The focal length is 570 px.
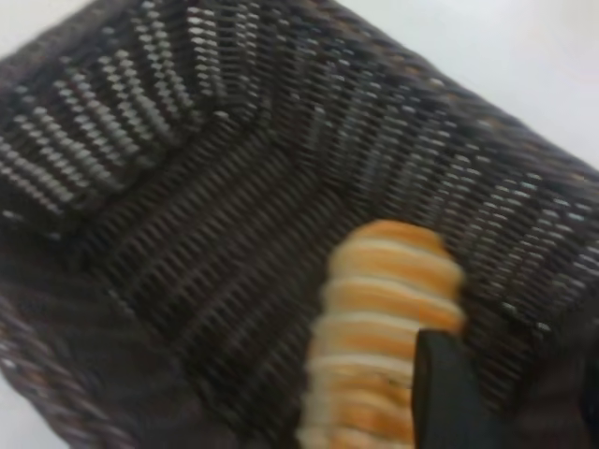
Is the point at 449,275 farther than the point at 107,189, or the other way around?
the point at 107,189

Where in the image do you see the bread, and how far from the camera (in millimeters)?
(383,309), 241 millimeters

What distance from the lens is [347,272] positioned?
0.256 meters

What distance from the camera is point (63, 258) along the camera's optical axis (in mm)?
306

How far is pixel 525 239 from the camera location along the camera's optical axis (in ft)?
0.816

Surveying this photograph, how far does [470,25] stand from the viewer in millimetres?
396

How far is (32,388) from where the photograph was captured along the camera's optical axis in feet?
0.624

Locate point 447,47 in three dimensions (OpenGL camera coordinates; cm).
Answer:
(10.3, 12.3, -38.8)

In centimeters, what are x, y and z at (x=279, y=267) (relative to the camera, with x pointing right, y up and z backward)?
(-0.8, -2.1, -30.9)

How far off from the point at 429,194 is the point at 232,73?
0.433 ft

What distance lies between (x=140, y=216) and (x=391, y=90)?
6.23 inches

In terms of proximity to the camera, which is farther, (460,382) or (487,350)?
(487,350)

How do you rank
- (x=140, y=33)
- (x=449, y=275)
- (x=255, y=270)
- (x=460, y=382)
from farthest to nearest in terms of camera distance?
(x=255, y=270) → (x=140, y=33) → (x=449, y=275) → (x=460, y=382)

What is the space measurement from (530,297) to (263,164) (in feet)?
0.528

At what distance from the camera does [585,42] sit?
1.266ft

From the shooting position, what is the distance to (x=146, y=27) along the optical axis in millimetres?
278

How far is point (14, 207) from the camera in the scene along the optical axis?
0.281 m

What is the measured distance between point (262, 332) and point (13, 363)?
0.415 ft
